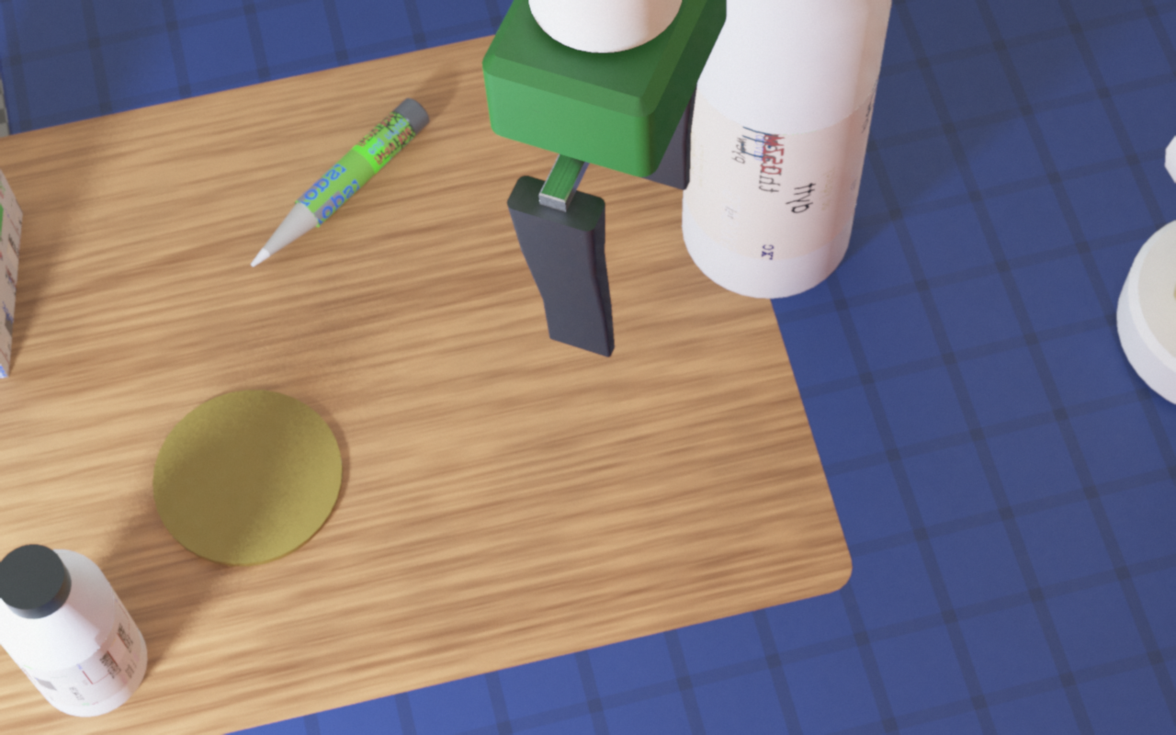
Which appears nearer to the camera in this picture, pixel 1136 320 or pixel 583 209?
pixel 583 209

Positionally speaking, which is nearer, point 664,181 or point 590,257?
point 590,257

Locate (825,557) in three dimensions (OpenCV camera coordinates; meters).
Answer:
(0.115, 0.092, 1.025)

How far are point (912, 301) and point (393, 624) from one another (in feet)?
1.02

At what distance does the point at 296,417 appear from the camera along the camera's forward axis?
1060mm

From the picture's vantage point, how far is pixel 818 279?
42.80 inches

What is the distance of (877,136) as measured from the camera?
3.710 ft

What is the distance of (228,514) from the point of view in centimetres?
103.7

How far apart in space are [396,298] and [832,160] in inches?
9.76

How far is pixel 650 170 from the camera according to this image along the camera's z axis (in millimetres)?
644

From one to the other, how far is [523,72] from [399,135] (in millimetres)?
499

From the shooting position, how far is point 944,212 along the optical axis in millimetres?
1109

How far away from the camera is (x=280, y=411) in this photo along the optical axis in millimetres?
1062

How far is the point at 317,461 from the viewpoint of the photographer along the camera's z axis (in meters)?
1.05

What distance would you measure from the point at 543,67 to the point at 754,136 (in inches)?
13.43

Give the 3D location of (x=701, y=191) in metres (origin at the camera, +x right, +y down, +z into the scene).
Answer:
(0.055, -0.086, 1.031)

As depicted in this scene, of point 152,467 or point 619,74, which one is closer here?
point 619,74

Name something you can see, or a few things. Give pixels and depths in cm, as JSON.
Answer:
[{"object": "bottle", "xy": [69, 630], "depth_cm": 92.1}]
